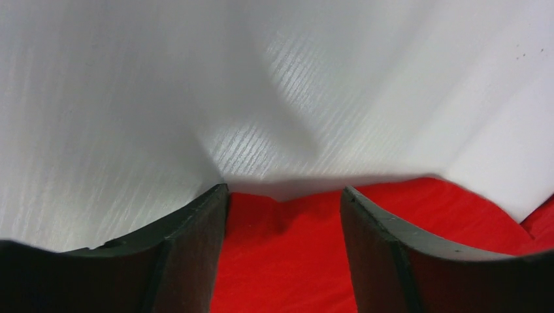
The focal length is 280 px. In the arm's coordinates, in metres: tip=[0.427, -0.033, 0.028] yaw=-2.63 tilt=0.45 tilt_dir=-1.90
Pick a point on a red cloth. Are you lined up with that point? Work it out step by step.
Red cloth: at (283, 274)
Going straight down, the gripper lands at: (273, 177)
Gap right in the picture ≈ 0.005 m
Gap up in the picture ≈ -0.087 m
Picture right, in the arm's axes = (cos(yaw), sin(yaw)) = (cos(-2.63), sin(-2.63)) = (-0.872, -0.490)
Picture up, in the arm's axes = (-sin(yaw), cos(yaw)) = (0.490, -0.872)
Move = gap right × picture right + gap up × picture up = 0.005 × (-0.872, -0.490) + (-0.087) × (0.490, -0.872) = (-0.047, 0.073) m
Goal = tip + move = (0.427, -0.033) + (-0.047, 0.073) = (0.380, 0.040) m
Length of the move = √((-0.047)² + 0.073²) = 0.087 m
Lined up (within 0.02 m)? 0.087 ≥ 0.02, so no
